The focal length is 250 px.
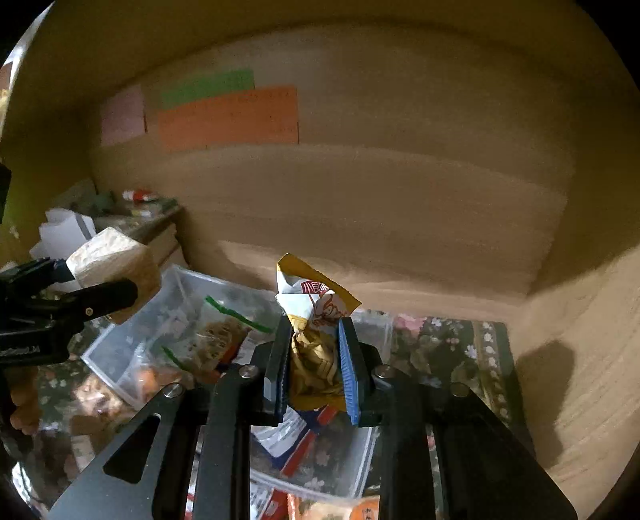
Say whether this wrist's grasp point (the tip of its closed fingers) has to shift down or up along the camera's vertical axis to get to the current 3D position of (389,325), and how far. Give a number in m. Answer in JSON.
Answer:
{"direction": "down", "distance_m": 0.037}

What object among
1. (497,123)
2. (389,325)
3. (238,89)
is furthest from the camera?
(389,325)

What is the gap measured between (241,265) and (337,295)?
0.809 feet

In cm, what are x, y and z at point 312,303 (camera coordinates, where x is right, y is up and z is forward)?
(-0.1, -1.7, 11.5)

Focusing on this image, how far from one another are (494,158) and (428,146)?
0.075 metres

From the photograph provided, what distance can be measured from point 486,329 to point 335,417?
0.241 meters

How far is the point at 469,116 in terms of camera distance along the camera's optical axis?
0.173 m

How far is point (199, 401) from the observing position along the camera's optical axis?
0.217 ft

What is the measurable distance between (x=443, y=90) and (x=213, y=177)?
277mm

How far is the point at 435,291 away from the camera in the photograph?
29.0 cm

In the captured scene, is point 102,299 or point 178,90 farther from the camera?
point 178,90

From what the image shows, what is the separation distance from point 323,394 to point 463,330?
0.873ft

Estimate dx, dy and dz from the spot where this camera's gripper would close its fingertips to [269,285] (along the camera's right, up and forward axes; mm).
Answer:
(-65, 10, 221)

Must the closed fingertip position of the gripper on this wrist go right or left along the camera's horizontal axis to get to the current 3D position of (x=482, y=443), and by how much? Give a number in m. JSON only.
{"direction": "right", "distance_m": 0.045}

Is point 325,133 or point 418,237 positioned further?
point 418,237

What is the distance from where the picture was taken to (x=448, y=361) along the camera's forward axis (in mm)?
249

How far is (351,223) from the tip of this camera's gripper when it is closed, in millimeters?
170

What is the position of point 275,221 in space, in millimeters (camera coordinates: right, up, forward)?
(-48, 55, 294)

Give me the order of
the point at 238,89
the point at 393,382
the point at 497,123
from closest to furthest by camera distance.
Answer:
the point at 393,382 → the point at 497,123 → the point at 238,89

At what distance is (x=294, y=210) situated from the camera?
0.917 ft

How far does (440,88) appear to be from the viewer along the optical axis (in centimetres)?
16.7

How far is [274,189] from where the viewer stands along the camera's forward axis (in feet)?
0.890

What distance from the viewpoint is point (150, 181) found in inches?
11.91

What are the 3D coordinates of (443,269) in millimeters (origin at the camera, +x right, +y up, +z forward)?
(155, -4, 271)

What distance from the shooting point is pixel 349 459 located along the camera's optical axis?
162 mm

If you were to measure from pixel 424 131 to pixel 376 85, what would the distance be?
0.064 m
